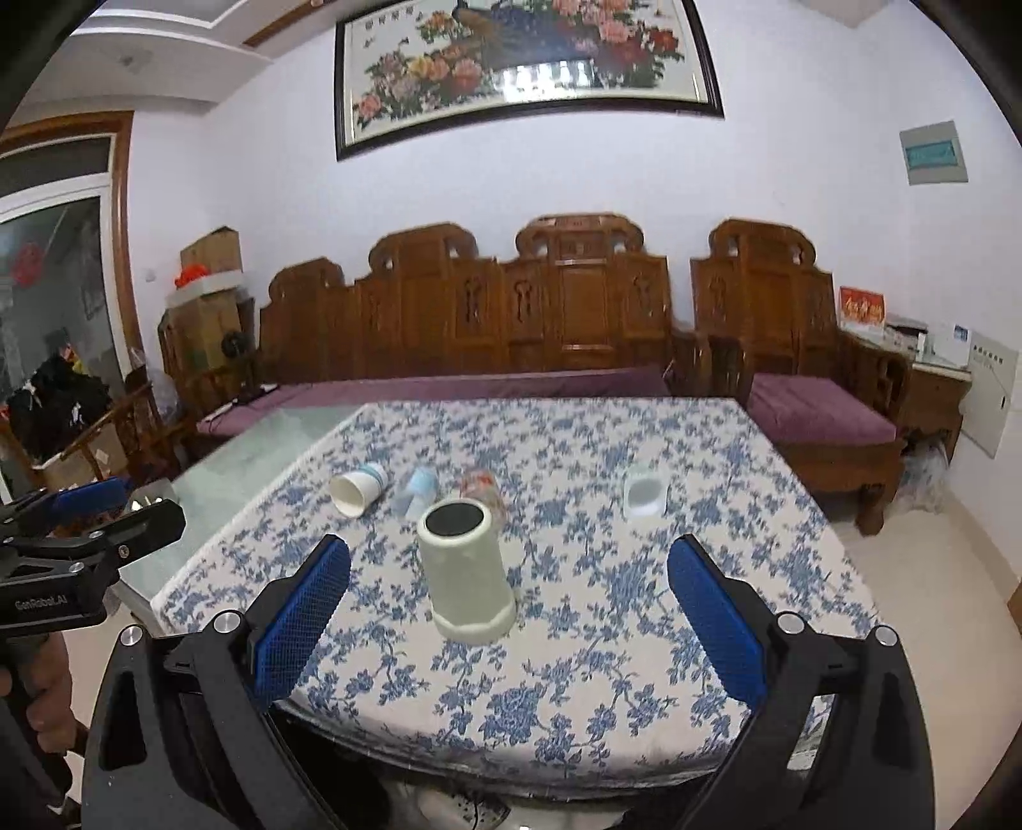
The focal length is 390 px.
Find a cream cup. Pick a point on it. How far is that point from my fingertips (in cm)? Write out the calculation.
Where the fingertips would meet: pixel (511, 539), depth ≈ 12.9 cm
Cream cup: pixel (467, 570), depth ≈ 32.6 cm
Ahead = object depth − fingertip depth = 32.6 − 12.9 = 19.7 cm
Right of the fingertips ≈ -3.7 cm
Down from the fingertips ≈ 8.5 cm
Distance = √(ahead² + right² + down²) = √(19.7² + (-3.7)² + 8.5²) = 21.8 cm
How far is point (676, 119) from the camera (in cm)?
116.2
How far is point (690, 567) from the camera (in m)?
0.100
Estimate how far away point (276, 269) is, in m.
1.823
